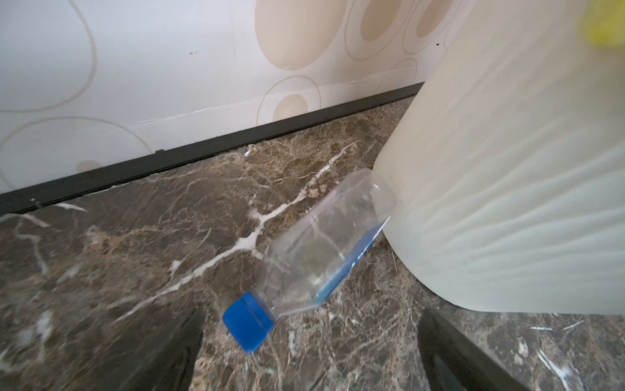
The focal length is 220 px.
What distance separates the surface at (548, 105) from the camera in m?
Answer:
0.096 meters
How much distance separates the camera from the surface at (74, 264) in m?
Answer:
0.160 meters
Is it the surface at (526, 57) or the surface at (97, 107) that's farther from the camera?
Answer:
The surface at (97, 107)
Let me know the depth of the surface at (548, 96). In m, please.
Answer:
0.095 meters
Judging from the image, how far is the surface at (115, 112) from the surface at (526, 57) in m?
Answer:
0.285 meters
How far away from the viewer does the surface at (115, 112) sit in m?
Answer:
0.191 meters
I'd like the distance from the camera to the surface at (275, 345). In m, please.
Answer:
0.169 meters
